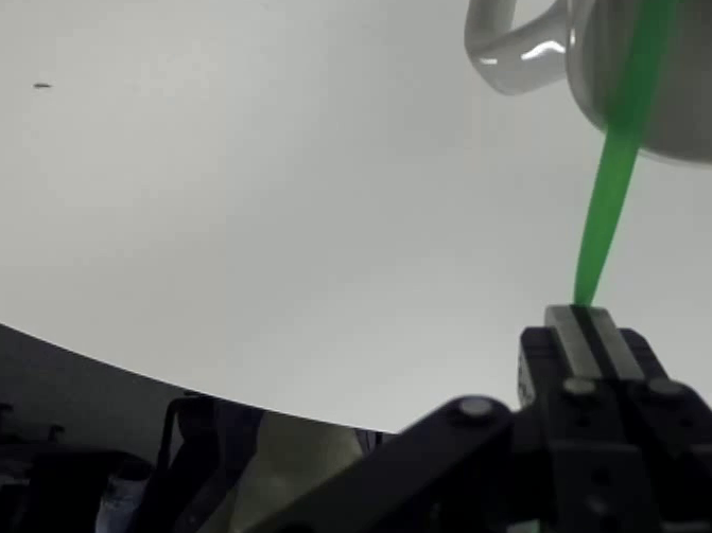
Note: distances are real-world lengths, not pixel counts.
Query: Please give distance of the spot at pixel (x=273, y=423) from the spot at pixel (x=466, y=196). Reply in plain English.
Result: 118.4 cm
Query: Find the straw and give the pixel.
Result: (x=620, y=150)
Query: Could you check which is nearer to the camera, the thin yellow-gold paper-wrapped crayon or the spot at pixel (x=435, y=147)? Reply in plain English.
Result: I don't see the thin yellow-gold paper-wrapped crayon anywhere in the frame.
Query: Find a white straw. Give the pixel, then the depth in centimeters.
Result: I don't see a white straw.
